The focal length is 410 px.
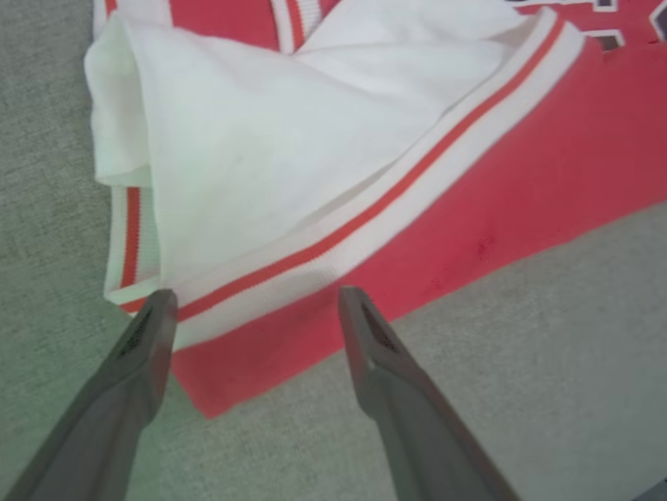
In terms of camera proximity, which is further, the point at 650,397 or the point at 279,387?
the point at 650,397

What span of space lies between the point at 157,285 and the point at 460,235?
0.343ft

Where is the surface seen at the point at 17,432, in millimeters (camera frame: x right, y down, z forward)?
(-98, 58, 113)

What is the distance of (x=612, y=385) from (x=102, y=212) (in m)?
0.208

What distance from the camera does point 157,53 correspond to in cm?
9.4

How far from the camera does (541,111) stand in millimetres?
158

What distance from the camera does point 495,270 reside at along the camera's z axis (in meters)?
0.167

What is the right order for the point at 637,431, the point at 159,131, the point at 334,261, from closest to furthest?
the point at 159,131, the point at 334,261, the point at 637,431

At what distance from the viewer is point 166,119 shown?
9.7cm

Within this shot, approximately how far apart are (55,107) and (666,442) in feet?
0.922

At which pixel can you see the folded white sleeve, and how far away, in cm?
(266, 144), 11.2 cm

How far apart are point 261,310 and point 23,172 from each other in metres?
0.088

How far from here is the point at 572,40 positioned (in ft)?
0.522

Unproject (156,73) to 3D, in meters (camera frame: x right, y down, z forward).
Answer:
(-0.044, -0.044, 0.094)

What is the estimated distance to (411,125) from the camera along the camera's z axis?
0.138m

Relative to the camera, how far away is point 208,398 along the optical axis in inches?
5.09

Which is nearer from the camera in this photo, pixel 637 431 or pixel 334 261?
pixel 334 261

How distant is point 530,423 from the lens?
173 mm
